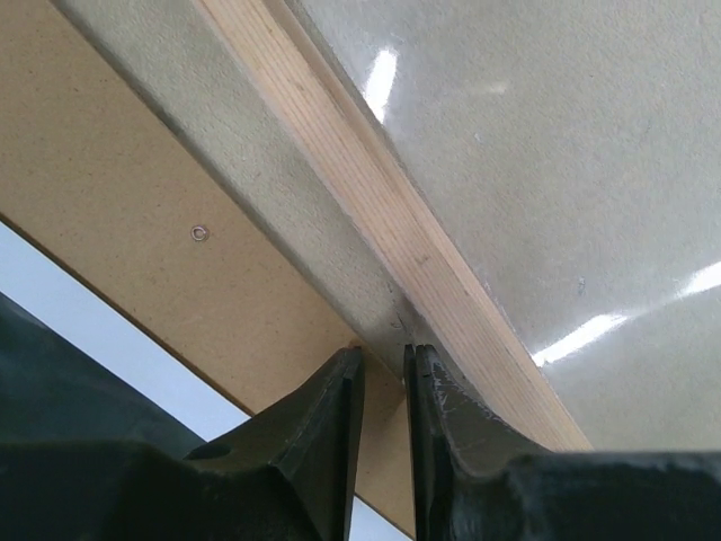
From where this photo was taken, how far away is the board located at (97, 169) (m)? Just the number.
0.143
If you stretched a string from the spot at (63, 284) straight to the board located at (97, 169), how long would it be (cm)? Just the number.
3.5
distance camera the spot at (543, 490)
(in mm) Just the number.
31
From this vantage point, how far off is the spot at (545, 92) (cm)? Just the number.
14.1
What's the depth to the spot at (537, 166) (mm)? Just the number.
145
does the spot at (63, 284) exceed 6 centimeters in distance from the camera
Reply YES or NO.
YES.
